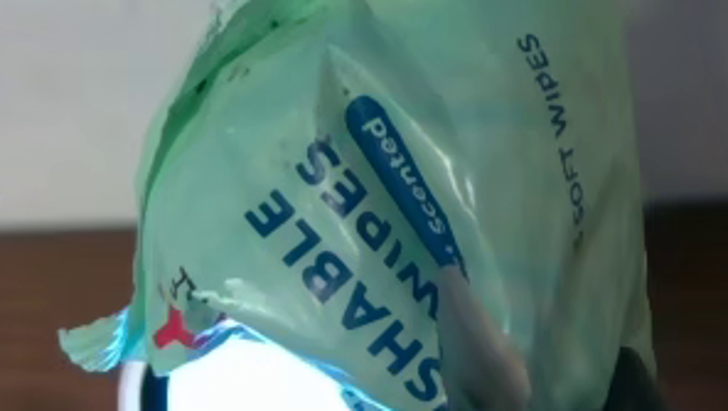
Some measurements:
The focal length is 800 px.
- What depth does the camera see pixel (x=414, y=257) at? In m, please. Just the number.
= 0.07
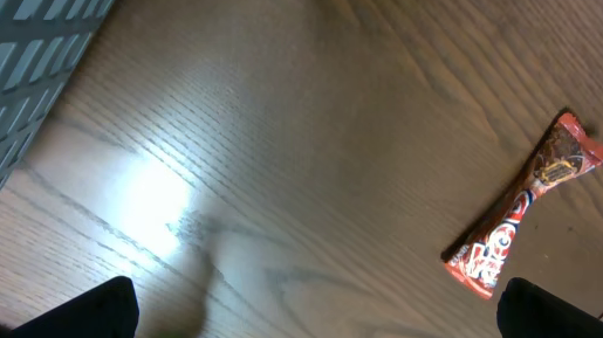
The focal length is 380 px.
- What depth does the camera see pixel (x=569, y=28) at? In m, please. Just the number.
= 0.30
